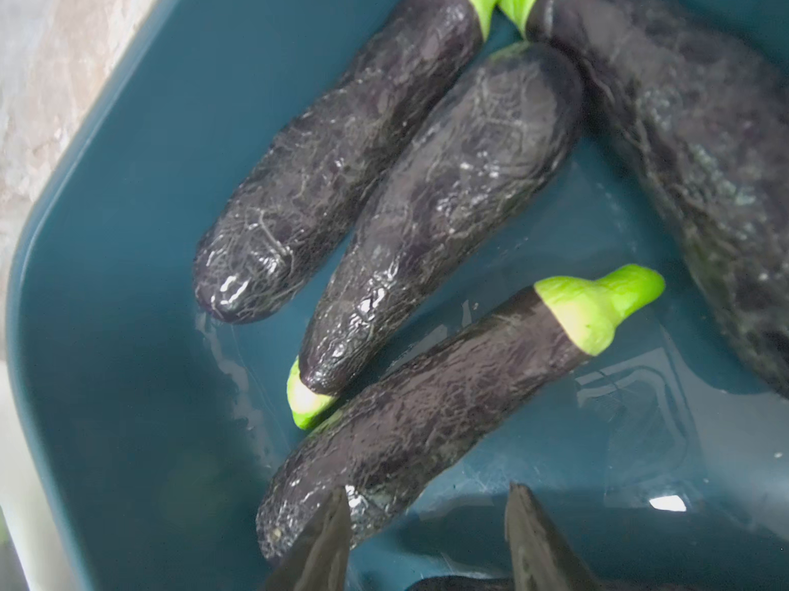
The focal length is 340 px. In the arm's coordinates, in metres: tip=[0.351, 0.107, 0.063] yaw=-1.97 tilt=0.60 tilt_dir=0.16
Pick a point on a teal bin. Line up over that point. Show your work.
Teal bin: pixel (161, 429)
Spot straight below the gripper: (447, 475)
Gap right in the picture ≈ -0.118 m
Gap up in the picture ≈ 0.004 m
Picture right, in the arm's axes = (cos(yaw), sin(yaw)) = (cos(-1.97), sin(-1.97)) = (-0.389, -0.921)
Picture up, in the arm's axes = (-sin(yaw), cos(yaw)) = (0.921, -0.389)
Move = gap right × picture right + gap up × picture up = -0.118 × (-0.389, -0.921) + 0.004 × (0.921, -0.389) = (0.050, 0.107) m
New position = tip + move = (0.351, 0.107) + (0.050, 0.107) = (0.401, 0.214) m
Distance to move = √(0.050² + 0.107²) = 0.118 m
Already lined up (within 0.02 m)? 0.118 ≥ 0.02, so no
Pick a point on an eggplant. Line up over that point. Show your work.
Eggplant: pixel (489, 148)
Spot straight below the gripper: (447, 475)
Gap right in the picture ≈ 0.016 m
Gap up in the picture ≈ 0.091 m
Picture right, in the arm's axes = (cos(yaw), sin(yaw)) = (cos(-1.97), sin(-1.97)) = (-0.389, -0.921)
Picture up, in the arm's axes = (-sin(yaw), cos(yaw)) = (0.921, -0.389)
Move = gap right × picture right + gap up × picture up = 0.016 × (-0.389, -0.921) + 0.091 × (0.921, -0.389) = (0.078, -0.050) m
New position = tip + move = (0.351, 0.107) + (0.078, -0.050) = (0.429, 0.057) m
Distance to move = √(0.078² + (-0.050)²) = 0.093 m
Already lined up (within 0.02 m)? 0.093 ≥ 0.02, so no
